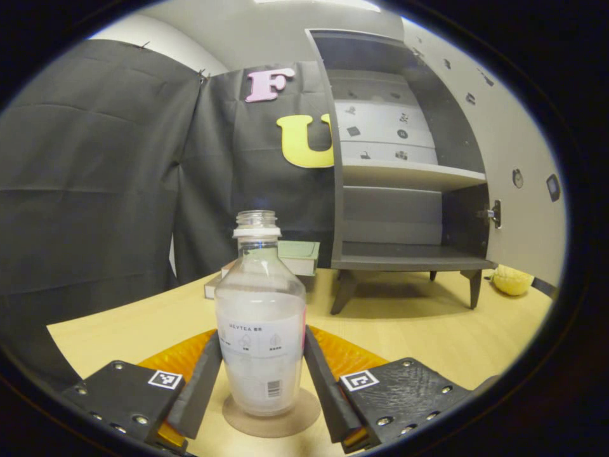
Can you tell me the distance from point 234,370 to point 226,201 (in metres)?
0.942

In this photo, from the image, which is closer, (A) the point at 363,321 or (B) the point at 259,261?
(B) the point at 259,261

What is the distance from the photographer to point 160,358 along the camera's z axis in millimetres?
73

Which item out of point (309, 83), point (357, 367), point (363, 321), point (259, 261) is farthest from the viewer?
point (309, 83)

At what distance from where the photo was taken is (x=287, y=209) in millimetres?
893

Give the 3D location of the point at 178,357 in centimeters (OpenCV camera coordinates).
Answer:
(-7.0, 9.0, 8.0)

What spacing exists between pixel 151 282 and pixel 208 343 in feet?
3.127

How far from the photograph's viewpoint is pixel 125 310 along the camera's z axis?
0.303 metres

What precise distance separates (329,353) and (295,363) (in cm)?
2.9

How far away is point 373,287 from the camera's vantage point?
63.2 centimetres

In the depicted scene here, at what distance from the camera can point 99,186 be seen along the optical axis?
48.3 centimetres

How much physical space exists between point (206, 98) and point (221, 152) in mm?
469

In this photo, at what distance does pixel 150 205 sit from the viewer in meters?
0.745

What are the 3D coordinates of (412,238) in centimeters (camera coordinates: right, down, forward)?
(39.4, 4.0, 65.9)

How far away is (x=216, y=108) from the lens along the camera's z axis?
0.902 m

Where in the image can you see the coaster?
(271,416)

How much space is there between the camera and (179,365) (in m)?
0.072

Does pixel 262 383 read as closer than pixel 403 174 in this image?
Yes

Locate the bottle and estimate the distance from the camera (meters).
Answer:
(261, 330), 0.102 meters
